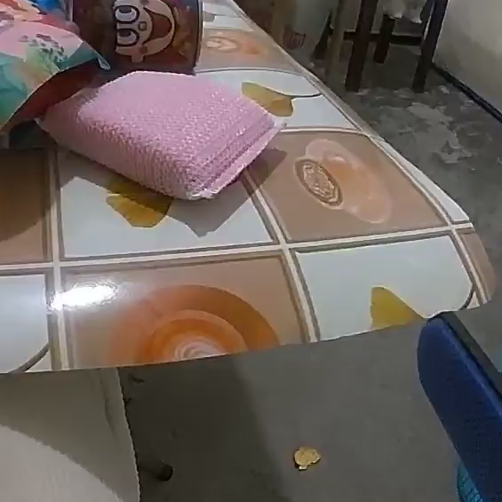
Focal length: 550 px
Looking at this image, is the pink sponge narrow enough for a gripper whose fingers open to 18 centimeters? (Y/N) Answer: Y
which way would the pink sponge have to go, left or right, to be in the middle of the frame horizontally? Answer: Right
